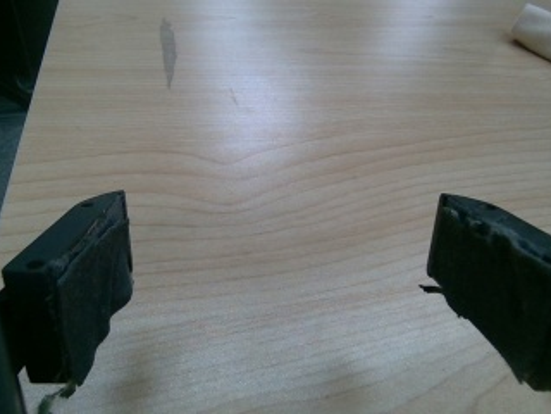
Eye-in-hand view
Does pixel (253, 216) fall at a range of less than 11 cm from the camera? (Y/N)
N

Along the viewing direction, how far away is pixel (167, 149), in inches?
approximately 6.7 in

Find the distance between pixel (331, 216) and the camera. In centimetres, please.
approximately 15.9 cm

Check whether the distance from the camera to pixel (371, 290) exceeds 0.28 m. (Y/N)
N

